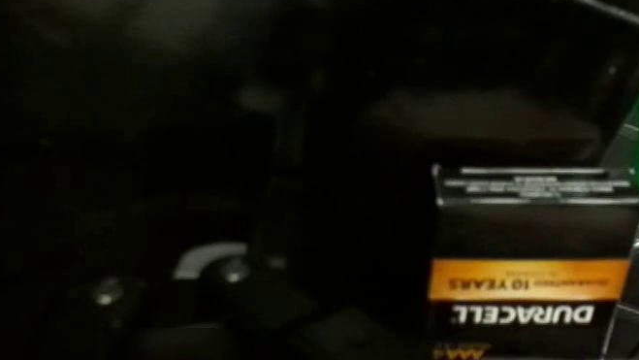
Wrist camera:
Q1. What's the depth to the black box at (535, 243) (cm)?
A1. 14.7 centimeters

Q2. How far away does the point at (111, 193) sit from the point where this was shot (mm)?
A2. 161 millimeters

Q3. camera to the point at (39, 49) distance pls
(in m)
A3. 0.142 meters

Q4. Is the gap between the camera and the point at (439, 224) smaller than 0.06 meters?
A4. No

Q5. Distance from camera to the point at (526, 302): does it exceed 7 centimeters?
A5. Yes

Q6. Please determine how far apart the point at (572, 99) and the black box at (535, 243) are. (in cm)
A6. 3.1 centimeters

